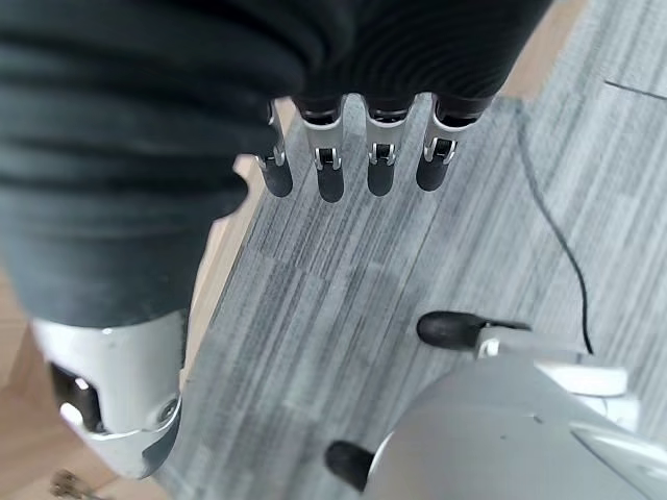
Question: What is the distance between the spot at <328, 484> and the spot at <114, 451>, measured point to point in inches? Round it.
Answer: 23 inches

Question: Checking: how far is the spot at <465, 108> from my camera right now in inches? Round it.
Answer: 5 inches

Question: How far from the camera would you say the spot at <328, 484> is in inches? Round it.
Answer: 22 inches

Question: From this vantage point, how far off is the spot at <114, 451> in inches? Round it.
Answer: 3 inches

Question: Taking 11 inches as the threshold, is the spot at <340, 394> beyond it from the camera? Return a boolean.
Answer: True

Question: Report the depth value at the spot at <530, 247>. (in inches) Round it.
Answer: 21 inches

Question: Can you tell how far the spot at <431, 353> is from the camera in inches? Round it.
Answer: 22 inches

